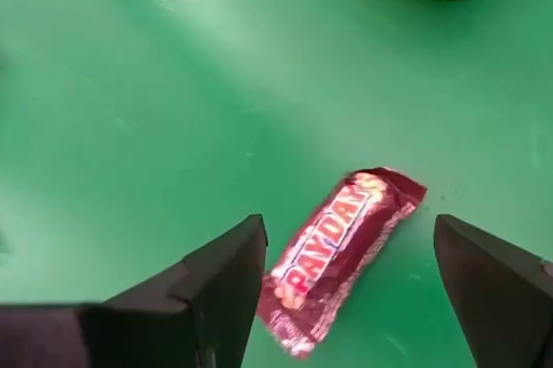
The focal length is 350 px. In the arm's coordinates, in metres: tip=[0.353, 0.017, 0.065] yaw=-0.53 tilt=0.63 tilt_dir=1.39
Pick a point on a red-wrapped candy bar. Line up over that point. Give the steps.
Red-wrapped candy bar: pixel (340, 238)
Going straight down, the gripper lands at: (371, 238)
Error right in the picture ≈ -0.013 m
Error up in the picture ≈ 0.000 m
Picture right, in the arm's axes = (cos(yaw), sin(yaw)) = (cos(-0.53), sin(-0.53)) = (0.863, -0.506)
Picture up, in the arm's axes = (-sin(yaw), cos(yaw)) = (0.506, 0.863)
Move = error right × picture right + error up × picture up = -0.013 × (0.863, -0.506) + 0.000 × (0.506, 0.863) = (-0.011, 0.007) m
Target = tip + move = (0.353, 0.017) + (-0.011, 0.007) = (0.342, 0.024) m
Distance to move = √((-0.011)² + 0.007²) = 0.013 m
Lined up before the move (within 0.02 m)? 0.013 < 0.02, so yes
